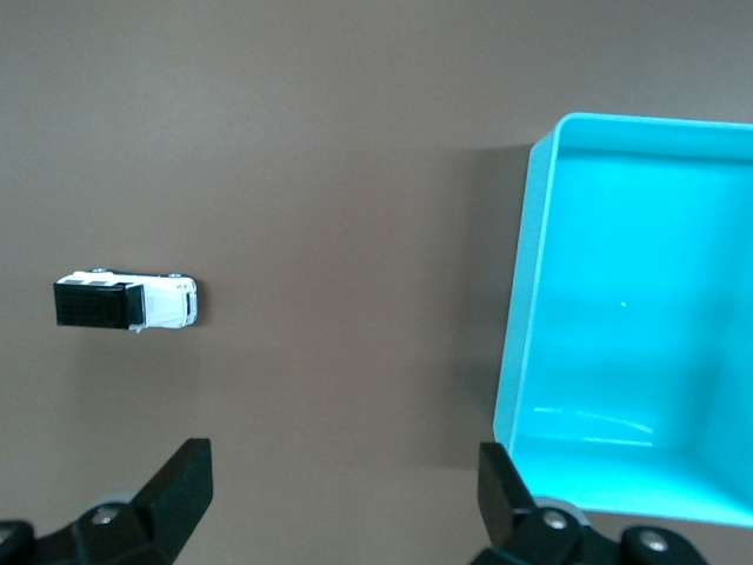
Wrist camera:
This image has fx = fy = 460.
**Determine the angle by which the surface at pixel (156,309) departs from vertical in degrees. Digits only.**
77

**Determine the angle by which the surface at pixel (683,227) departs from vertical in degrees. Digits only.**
89

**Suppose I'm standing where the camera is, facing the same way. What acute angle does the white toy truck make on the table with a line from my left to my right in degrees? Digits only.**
4

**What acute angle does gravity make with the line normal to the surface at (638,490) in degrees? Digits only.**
89

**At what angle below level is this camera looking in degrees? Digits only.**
78

